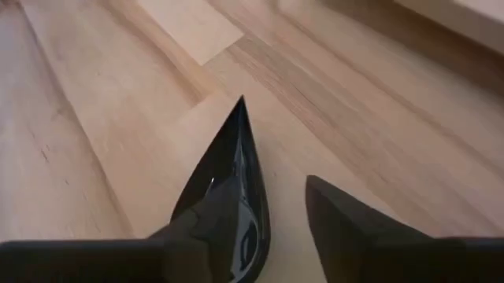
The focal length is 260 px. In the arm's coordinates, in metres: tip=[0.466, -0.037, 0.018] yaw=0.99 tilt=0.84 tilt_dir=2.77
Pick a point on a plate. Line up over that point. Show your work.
Plate: pixel (228, 196)
Where the gripper would land: (282, 203)
Offset right in the image ≈ -0.012 m
Offset up in the image ≈ -0.010 m (measured parallel to the ground, though from here the point appears above the landing spot)
Image right, in the arm's axes = (cos(yaw), sin(yaw)) = (cos(0.99), sin(0.99)) = (0.549, 0.836)
Image up, in the arm's axes = (-sin(yaw), cos(yaw)) = (-0.836, 0.549)
Move = offset right · image right + offset up · image up = -0.012 · (0.549, 0.836) + (-0.010) · (-0.836, 0.549) = (0.002, -0.016) m
Target = tip + move = (0.466, -0.037) + (0.002, -0.016) = (0.468, -0.053) m
Distance to move = √(0.002² + (-0.016)²) = 0.016 m
Lined up already (within 0.02 m)? 0.016 < 0.02, so yes
